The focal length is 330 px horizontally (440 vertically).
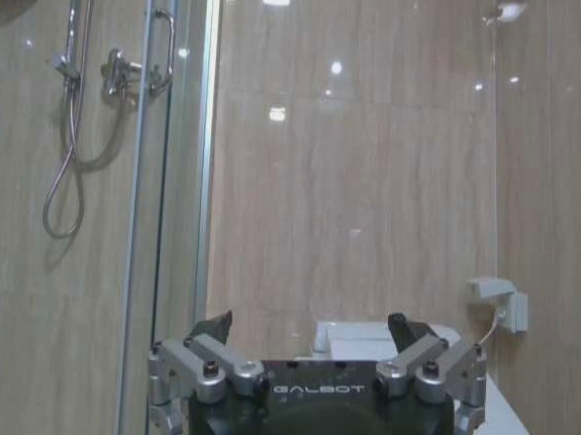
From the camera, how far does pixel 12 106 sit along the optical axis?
3.342 feet

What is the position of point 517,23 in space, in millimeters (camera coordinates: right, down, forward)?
(754, -484, 1057)

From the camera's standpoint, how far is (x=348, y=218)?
1.015m

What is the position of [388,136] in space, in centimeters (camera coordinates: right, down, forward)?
(32.0, -19.9, 106.5)

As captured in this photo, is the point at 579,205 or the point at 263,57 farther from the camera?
the point at 263,57

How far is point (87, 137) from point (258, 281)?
633 mm

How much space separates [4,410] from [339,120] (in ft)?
3.723

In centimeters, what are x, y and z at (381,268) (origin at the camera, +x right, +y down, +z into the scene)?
(27.7, 12.0, 99.5)

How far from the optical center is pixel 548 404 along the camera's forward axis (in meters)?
0.869

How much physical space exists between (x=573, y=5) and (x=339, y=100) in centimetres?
66.0

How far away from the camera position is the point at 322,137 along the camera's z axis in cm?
105.2

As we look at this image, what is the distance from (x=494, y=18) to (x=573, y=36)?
1.153ft

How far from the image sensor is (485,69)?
1121 millimetres

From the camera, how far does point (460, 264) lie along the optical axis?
1.008 meters

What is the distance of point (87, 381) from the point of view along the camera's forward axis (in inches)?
36.67

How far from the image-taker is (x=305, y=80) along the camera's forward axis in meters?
1.077

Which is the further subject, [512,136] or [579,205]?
[512,136]

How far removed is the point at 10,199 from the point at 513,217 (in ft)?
5.110

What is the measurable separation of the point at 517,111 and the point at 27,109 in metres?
1.562

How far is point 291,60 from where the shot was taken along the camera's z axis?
1.083 meters
